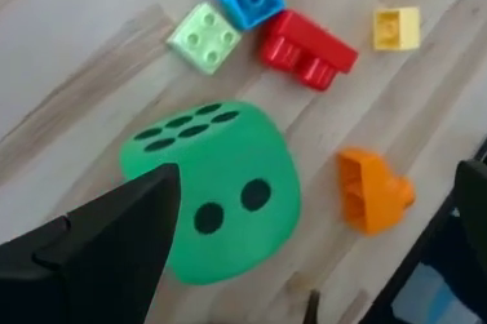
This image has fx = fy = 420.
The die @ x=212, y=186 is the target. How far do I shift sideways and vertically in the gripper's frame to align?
4.5 centimeters left and 5.3 centimeters down.
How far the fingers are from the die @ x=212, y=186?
Roughly 10.9 centimeters.
